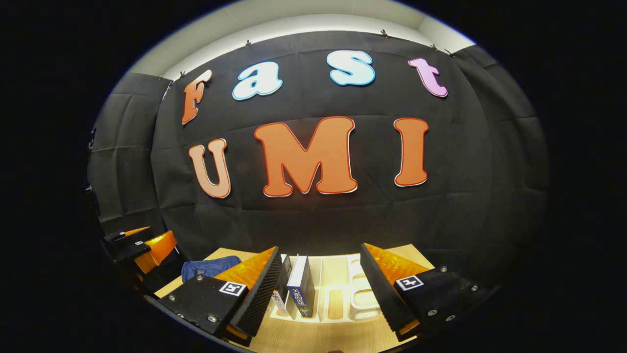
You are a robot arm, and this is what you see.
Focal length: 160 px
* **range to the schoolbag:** 16.5 inches.
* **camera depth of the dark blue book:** 11.3 inches.
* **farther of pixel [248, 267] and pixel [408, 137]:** Pixel [408, 137].
